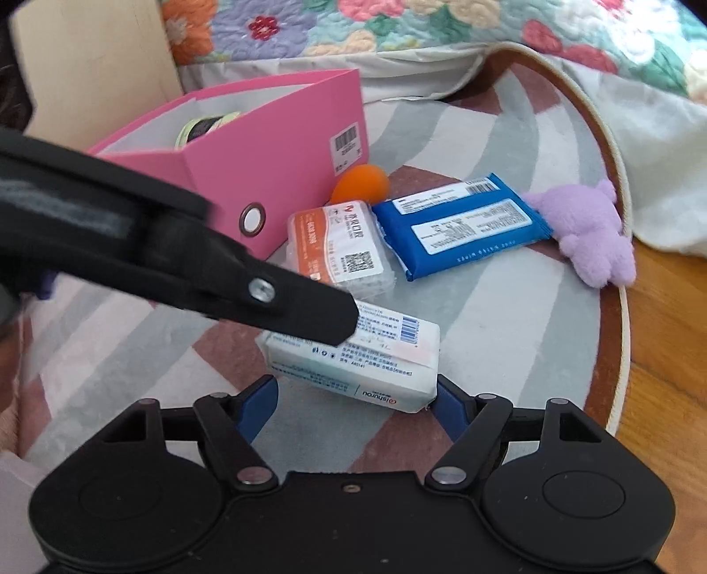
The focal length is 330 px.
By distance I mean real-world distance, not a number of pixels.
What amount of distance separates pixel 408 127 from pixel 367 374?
353 mm

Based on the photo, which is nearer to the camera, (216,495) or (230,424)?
(216,495)

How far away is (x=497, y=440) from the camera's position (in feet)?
0.23

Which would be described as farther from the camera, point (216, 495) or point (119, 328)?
point (119, 328)

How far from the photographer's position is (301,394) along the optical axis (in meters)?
0.17

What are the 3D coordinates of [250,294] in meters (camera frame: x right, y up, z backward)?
(-0.022, 0.003, -0.071)

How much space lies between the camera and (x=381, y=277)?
183 millimetres

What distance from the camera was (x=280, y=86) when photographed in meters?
0.30

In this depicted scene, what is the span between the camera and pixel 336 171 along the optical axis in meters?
0.29

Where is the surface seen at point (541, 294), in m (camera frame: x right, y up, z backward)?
(0.130, 0.008, -0.198)

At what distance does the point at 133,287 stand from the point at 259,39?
517 mm

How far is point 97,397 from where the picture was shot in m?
0.18

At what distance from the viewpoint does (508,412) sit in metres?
0.08

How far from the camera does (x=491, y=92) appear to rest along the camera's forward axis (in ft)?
1.10

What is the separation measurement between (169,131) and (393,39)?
0.33 meters

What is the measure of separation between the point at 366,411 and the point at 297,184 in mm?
179

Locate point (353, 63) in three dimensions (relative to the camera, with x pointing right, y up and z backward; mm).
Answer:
(4, 331, -360)

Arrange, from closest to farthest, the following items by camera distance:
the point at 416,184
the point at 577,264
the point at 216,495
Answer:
the point at 216,495 → the point at 577,264 → the point at 416,184

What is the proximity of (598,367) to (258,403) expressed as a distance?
0.19 m

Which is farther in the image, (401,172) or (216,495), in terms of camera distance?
(401,172)

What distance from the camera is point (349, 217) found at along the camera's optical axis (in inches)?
8.65

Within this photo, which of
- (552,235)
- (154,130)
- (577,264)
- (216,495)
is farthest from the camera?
(154,130)

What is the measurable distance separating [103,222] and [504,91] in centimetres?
44.2
